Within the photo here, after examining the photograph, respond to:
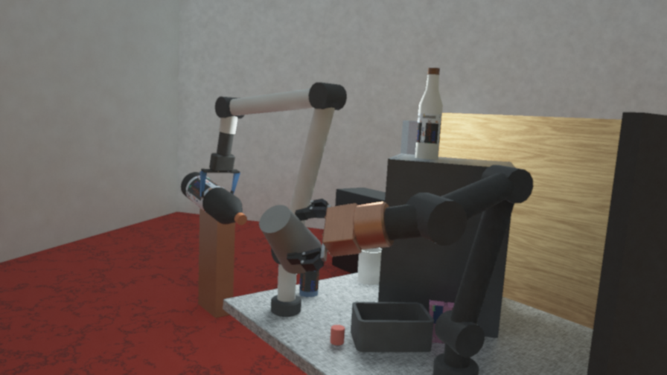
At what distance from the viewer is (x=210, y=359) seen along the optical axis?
226.7cm

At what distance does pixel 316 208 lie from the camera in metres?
0.827

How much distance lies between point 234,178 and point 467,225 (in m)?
0.692

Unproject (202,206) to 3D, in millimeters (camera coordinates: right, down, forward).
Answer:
(-380, 55, 1439)

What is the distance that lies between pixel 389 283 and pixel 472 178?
0.332 metres

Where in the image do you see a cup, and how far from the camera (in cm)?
(286,235), 78.0 cm

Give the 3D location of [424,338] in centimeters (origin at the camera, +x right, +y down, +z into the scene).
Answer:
(20.1, 33.4, 109.0)

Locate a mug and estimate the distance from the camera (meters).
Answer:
(369, 266), 1.510 meters

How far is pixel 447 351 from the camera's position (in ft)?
3.180

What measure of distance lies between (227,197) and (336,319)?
1.491ft

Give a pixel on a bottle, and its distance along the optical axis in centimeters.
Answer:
(214,199), 139.6 centimeters

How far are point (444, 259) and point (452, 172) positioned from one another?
211 mm

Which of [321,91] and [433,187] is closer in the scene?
[321,91]

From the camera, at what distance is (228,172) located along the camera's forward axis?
144.5 centimetres

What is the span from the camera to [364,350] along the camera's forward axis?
1.079m

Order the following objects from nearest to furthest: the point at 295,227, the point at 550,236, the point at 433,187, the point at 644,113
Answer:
the point at 644,113 → the point at 295,227 → the point at 433,187 → the point at 550,236

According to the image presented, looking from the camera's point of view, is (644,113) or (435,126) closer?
(644,113)

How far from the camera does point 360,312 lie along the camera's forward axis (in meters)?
1.180

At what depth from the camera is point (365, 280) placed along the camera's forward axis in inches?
59.78

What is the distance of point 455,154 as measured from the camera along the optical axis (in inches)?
67.83
